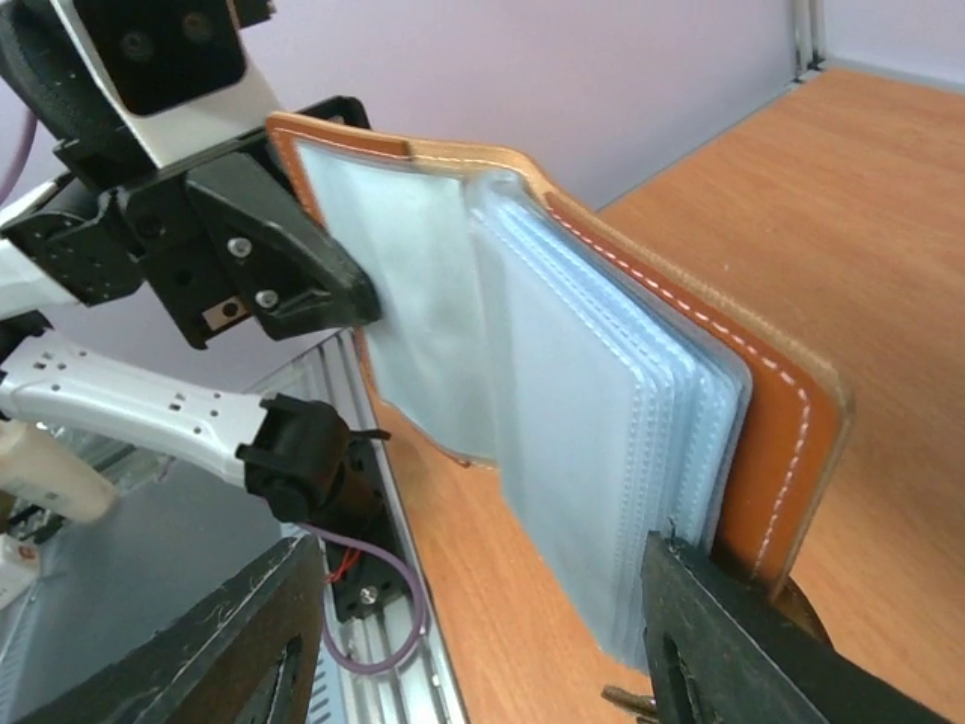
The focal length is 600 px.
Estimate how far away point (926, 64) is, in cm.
65.2
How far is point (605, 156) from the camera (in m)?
0.79
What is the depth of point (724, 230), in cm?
62.5
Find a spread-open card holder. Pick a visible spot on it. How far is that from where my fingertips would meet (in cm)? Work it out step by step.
Where the fingertips would meet: pixel (482, 568), depth ≈ 9.5 cm
Spread-open card holder: pixel (635, 403), depth ≈ 8.3 cm
Forward = object depth − fingertip depth = 8.3 − 9.5 = -1.2 cm
Right of the fingertips ≈ 2.1 cm
Down from the fingertips ≈ -2.7 cm
Distance = √(forward² + right² + down²) = √((-1.2)² + 2.1² + (-2.7)²) = 3.6 cm
